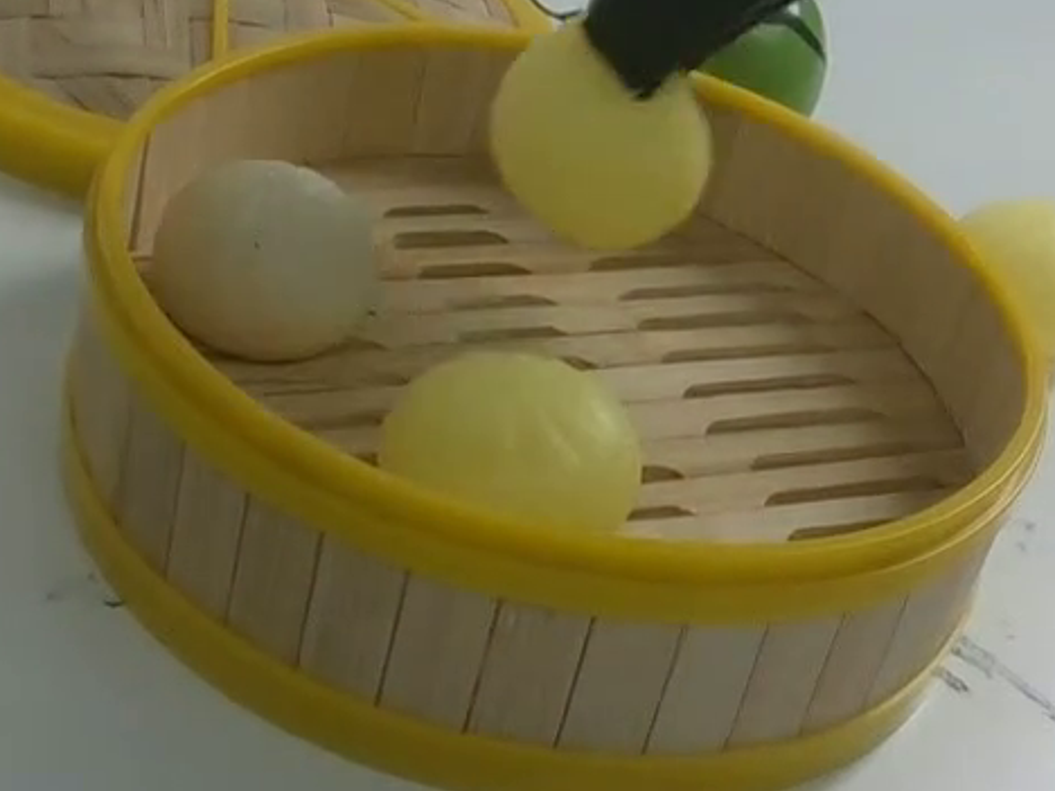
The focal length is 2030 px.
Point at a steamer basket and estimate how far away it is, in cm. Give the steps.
Location: (670, 663)
Edges: (87, 314), (993, 535)
Apparent size = sqrt((993 - 87)^2 + (535 - 314)^2) = 933 px
True size: about 18.9 cm
Distance = focal length * true size / apparent size = 2030 * 18.9 / 933 = 41.1 cm
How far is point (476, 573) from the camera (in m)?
0.374
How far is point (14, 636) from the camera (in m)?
0.413
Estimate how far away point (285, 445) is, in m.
0.379
